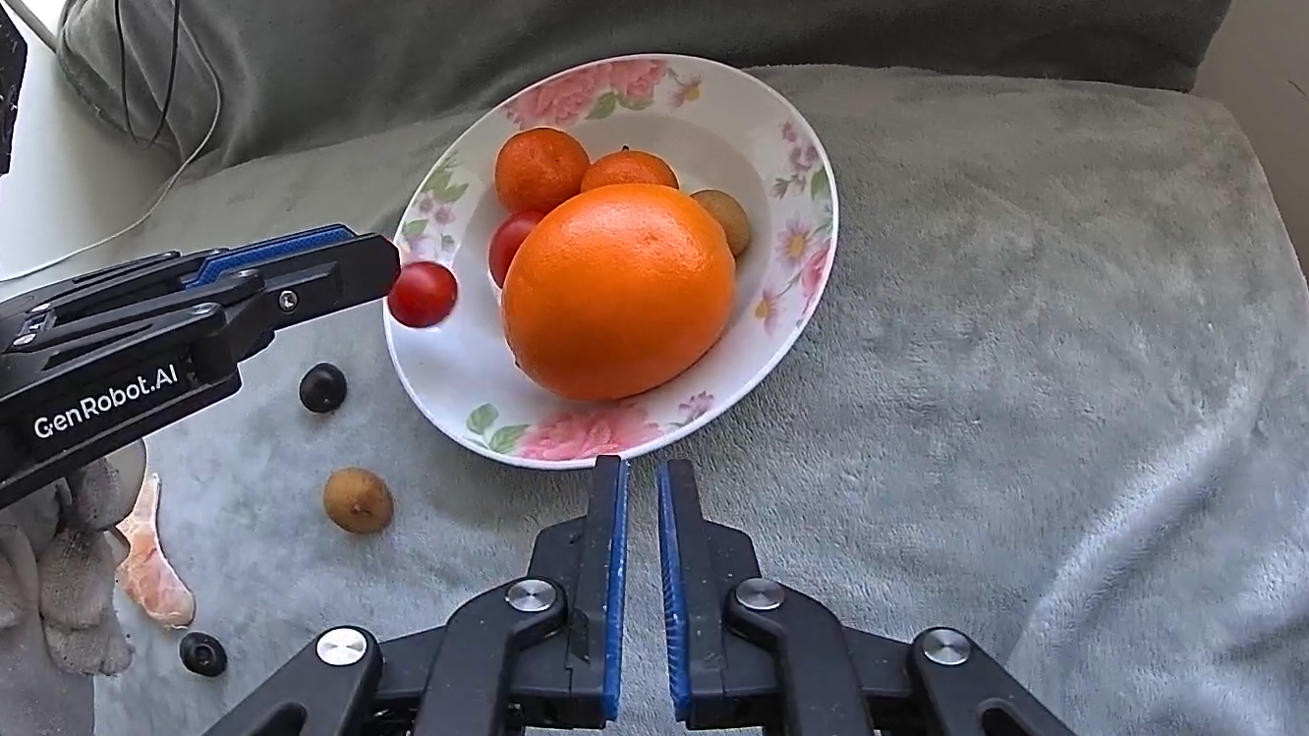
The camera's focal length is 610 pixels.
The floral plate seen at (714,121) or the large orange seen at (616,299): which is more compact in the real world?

The large orange

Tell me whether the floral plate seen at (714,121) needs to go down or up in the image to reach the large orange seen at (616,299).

Down

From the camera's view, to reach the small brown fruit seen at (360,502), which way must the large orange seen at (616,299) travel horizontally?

Left

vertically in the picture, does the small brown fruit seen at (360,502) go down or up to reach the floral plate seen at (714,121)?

Up

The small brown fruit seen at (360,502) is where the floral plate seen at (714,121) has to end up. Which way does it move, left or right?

Left

